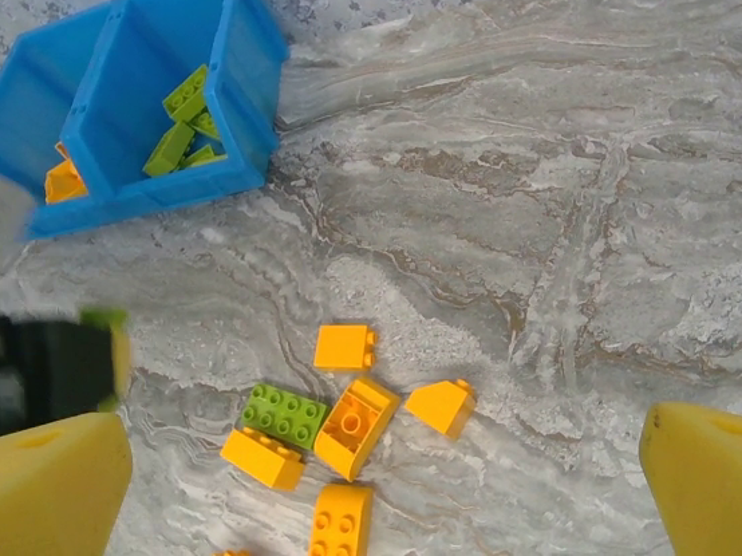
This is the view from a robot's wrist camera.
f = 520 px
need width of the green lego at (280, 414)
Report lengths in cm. Side to side, the width of the green lego at (280, 414) is about 3.1 centimetres.
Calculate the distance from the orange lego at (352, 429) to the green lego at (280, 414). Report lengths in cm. Taking depth into account, the orange lego at (352, 429) and the green lego at (280, 414) are 6.0 centimetres apart.
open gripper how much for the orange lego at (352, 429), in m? The orange lego at (352, 429) measures 0.036 metres across.
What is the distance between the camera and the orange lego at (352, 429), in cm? In camera coordinates, the orange lego at (352, 429) has a depth of 35.1 centimetres.
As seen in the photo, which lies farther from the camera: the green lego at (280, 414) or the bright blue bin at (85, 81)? From the camera's viewpoint, the farther of the green lego at (280, 414) and the bright blue bin at (85, 81) is the bright blue bin.
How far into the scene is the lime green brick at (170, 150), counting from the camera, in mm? The distance between the lens and the lime green brick at (170, 150) is 528 millimetres.
